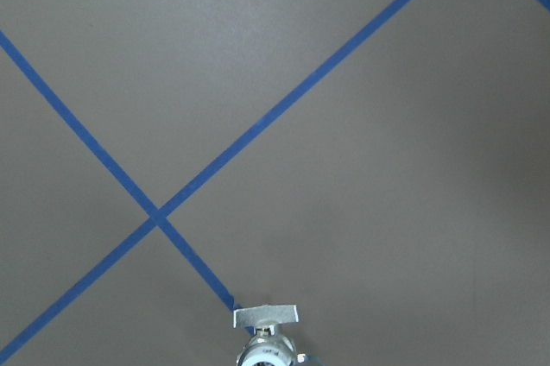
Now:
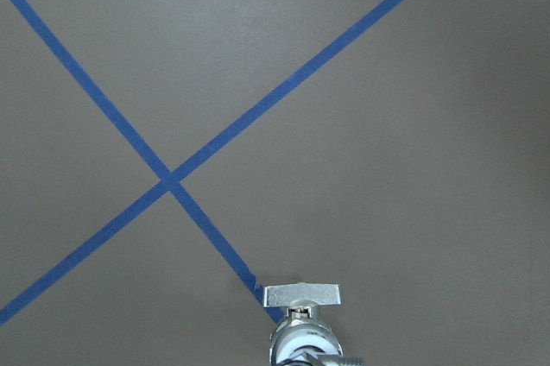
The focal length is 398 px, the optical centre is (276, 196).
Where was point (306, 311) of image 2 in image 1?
[268, 329]
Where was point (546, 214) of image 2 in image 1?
[485, 235]
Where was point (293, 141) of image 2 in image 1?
[262, 178]
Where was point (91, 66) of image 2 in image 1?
[86, 119]
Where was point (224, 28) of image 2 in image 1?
[200, 81]
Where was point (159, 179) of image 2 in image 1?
[148, 216]
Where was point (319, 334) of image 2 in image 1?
[274, 351]
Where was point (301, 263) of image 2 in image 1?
[272, 284]
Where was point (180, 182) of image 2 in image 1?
[167, 217]
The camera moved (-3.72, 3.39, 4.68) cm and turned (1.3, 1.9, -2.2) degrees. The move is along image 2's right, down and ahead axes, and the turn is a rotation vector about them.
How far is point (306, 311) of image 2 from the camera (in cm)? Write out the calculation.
In image 1: (268, 329)
Lens distortion: small
With the camera's turn undone = (268, 329) rotated by (-1.3, -1.9, 2.2) degrees = (249, 339)
Parallax in x = 249 - 306 = -57 px
Pixels from centre = 249 - 276 = -27 px
Depth = (focal length · move right - pixels from centre · move ahead) / parallax = (398 · (-3.72) - (-27) · 4.68) / (-57) = (-1480.56 - (-126.36)) / (-57) = -1354.2 / (-57) = 23.8 cm
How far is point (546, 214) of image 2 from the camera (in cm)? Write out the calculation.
In image 1: (485, 235)
Lens distortion: small
With the camera's turn undone = (485, 235) rotated by (-1.3, -1.9, 2.2) degrees = (467, 251)
Parallax in x = 467 - 546 = -79 px
Pixels from centre = 467 - 276 = 191 px
Depth = (focal length · move right - pixels from centre · move ahead) / parallax = (398 · (-3.72) - 191 · 4.68) / (-79) = (-1480.56 - 893.88) / (-79) = -2374.44 / (-79) = 30.1 cm
